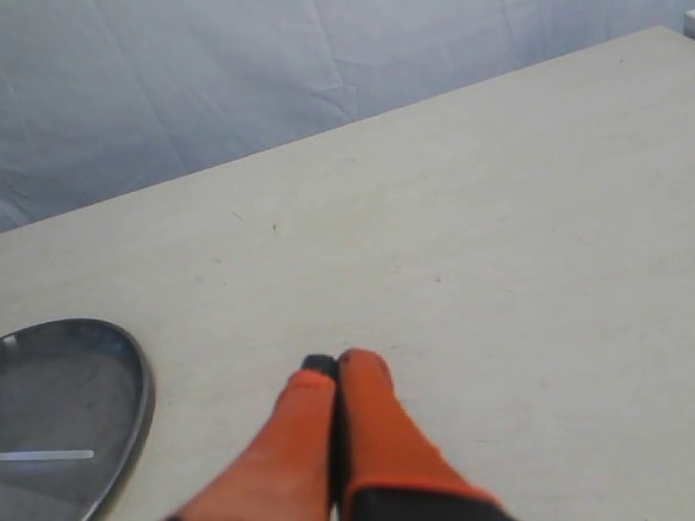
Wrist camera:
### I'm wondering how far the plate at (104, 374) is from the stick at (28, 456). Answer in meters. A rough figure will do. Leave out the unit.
0.07

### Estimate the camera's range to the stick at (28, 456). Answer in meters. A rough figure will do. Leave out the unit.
0.39

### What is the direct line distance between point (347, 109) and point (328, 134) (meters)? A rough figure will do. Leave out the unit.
0.13

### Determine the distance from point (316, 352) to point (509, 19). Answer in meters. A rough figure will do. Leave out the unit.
0.53

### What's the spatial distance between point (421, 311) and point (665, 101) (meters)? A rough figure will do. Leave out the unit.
0.30

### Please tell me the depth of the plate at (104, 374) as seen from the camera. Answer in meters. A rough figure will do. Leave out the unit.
0.43

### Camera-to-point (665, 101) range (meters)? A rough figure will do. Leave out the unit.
0.50

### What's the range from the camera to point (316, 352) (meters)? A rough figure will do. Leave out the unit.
0.39

